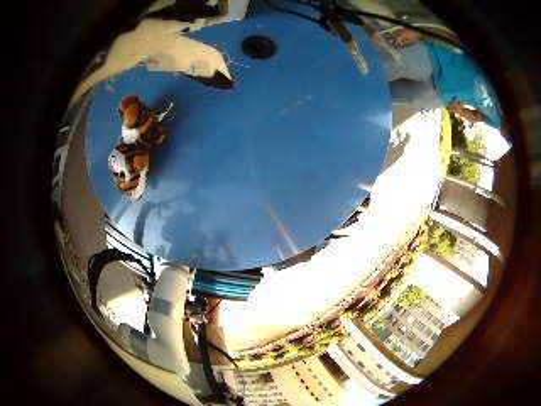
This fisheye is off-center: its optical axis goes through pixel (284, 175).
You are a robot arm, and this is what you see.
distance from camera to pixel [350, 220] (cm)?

110.2 cm.

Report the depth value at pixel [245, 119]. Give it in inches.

8.4 in.

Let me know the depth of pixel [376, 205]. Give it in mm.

2004 mm.

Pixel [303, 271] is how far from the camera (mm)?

1683 mm.

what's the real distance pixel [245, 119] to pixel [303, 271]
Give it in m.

2.048 m.

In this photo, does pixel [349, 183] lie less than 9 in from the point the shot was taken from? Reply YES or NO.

NO.

